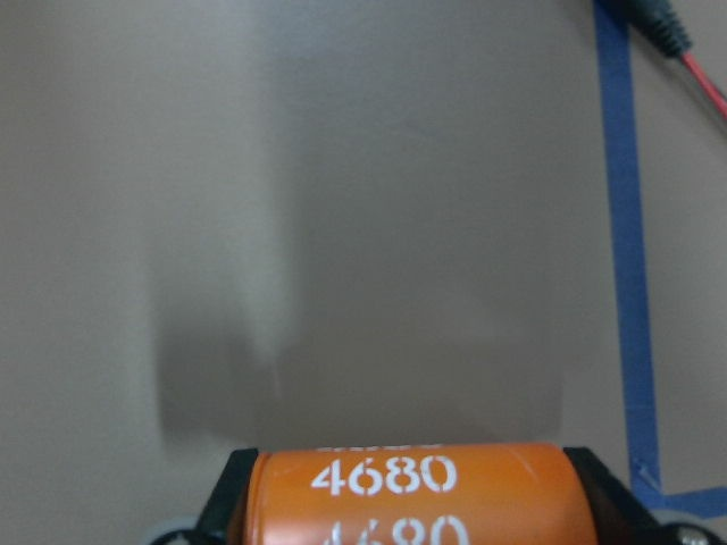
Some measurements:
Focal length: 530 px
**Less than 40 centimetres from the camera: is that where the surface at (211, 199) is?**
yes

**If you measured from the camera, how much farther would the surface at (88, 462) be than the surface at (255, 517)? Roughly is fine.**
4 centimetres

**Q: distance between the surface at (211, 199) and the surface at (459, 232)? Roughly is fine.**
7 centimetres

**In this picture, how far from the camera is the surface at (53, 30)? Roughly is fine.**
15 centimetres

